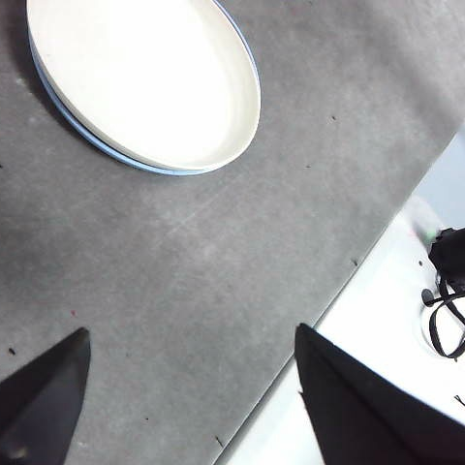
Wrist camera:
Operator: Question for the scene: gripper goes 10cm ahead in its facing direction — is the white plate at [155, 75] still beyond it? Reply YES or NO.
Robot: YES.
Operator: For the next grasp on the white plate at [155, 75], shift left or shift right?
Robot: Left, that's it.
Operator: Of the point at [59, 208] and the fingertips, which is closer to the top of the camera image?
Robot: The point at [59, 208] is nearer the top of the camera image than the fingertips.
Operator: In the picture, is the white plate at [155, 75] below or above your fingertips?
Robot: The white plate at [155, 75] appears above the fingertips in the picture.
